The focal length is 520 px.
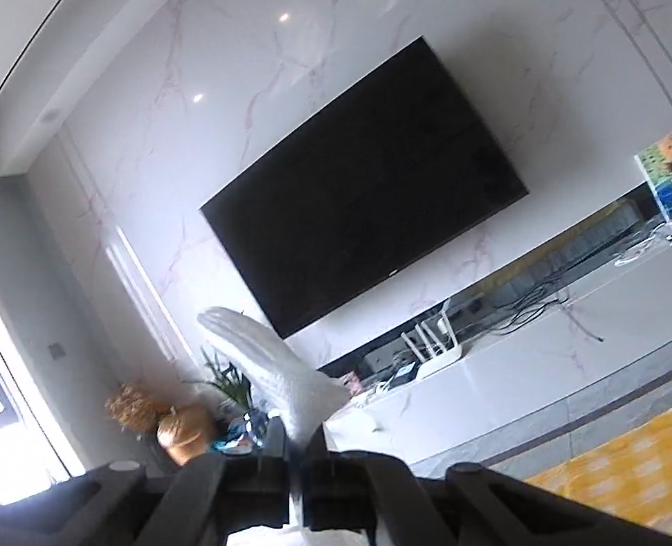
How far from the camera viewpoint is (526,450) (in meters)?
1.47

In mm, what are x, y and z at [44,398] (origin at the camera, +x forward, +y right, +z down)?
(2281, -1472, 622)

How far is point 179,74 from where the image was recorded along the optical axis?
86.10 inches

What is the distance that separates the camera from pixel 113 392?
102.91 inches

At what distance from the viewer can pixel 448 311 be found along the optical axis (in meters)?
1.98

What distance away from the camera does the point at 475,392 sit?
1741 millimetres

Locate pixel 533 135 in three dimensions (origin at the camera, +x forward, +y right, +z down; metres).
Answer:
(1.740, 0.718, -0.502)

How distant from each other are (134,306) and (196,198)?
0.70 metres

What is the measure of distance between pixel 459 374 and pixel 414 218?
1.886 feet

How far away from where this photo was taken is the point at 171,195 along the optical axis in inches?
91.53

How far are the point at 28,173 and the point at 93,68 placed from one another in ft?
2.90

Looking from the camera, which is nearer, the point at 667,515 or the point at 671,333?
the point at 667,515

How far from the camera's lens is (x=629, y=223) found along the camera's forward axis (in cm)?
169.5

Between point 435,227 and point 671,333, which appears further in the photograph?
point 435,227

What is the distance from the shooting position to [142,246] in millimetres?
2448

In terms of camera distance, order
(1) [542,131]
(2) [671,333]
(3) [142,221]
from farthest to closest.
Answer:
(3) [142,221], (1) [542,131], (2) [671,333]

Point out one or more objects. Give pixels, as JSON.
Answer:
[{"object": "white mesh sheet", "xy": [277, 372]}]

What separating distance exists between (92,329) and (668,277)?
9.133 ft
